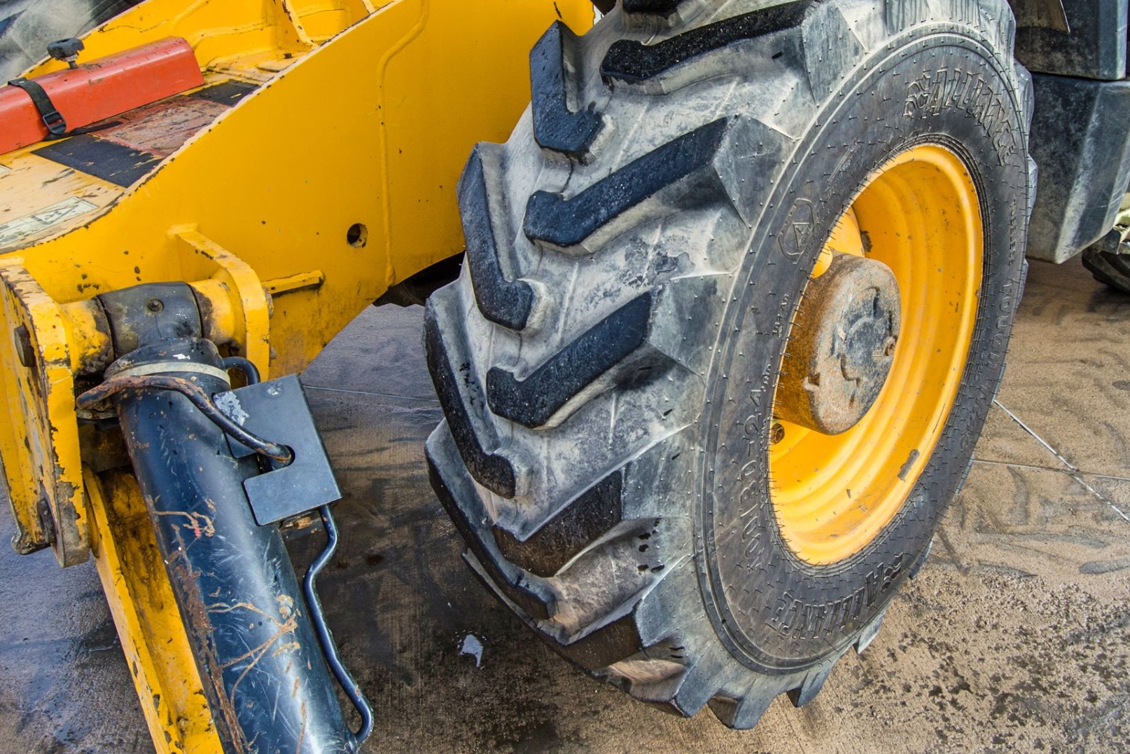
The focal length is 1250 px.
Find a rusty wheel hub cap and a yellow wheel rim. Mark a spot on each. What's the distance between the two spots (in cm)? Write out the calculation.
Rusty wheel hub cap: at (839, 345), depth ~ 183.9 cm
Yellow wheel rim: at (923, 359), depth ~ 215.9 cm
Difference in the image plane ~ 19.4 cm
Depth difference = 215.9 - 183.9 = 32.0 cm
Total distance = sqrt(difference in the image plane**2 + depth difference**2) = sqrt(19.4**2 + 32.0**2) = 37.4 cm
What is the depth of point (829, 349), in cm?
182.6
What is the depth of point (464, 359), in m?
1.630
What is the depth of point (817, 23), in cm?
155.8
